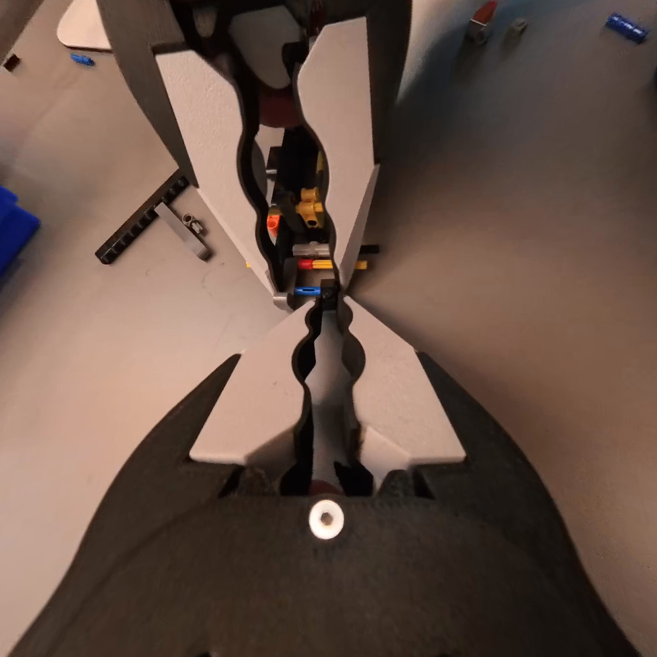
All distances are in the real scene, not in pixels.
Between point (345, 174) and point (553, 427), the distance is 145 mm.
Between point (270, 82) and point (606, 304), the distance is 186 mm.
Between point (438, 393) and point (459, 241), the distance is 107 mm.
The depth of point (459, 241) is 153 mm.
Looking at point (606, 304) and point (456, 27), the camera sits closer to point (606, 304).
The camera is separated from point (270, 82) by 119 mm.
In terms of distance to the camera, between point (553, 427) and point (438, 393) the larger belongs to point (553, 427).
